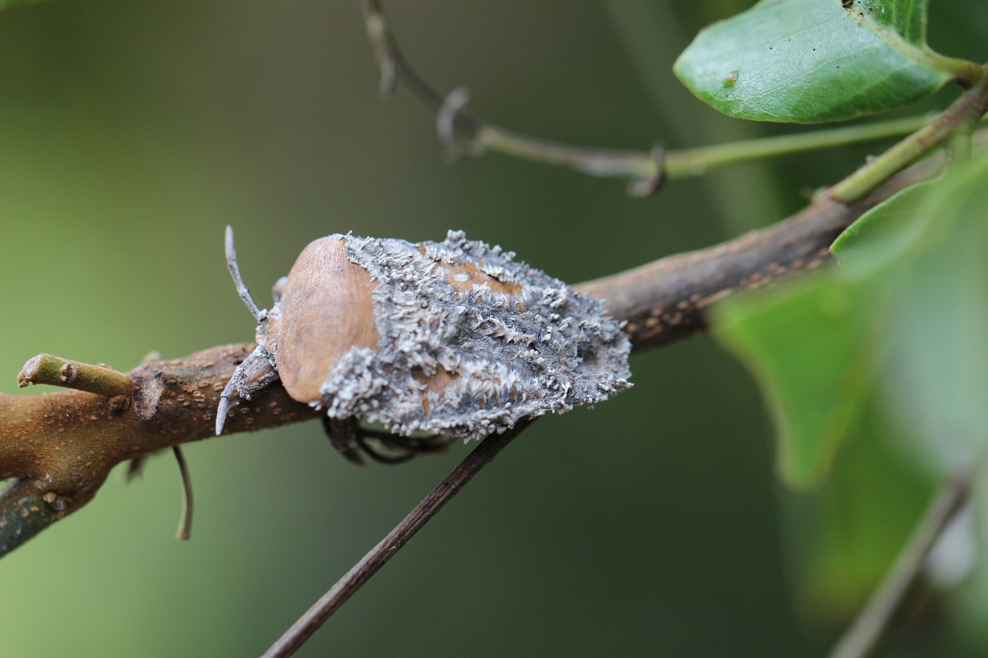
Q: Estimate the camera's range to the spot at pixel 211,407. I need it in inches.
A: Around 2.5 inches.
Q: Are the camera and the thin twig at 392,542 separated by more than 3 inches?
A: no
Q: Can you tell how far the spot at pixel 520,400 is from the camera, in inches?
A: I'd say 2.4 inches.
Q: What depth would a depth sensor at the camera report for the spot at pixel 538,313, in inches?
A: Its depth is about 2.6 inches.
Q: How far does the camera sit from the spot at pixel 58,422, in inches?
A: 2.4 inches, roughly.
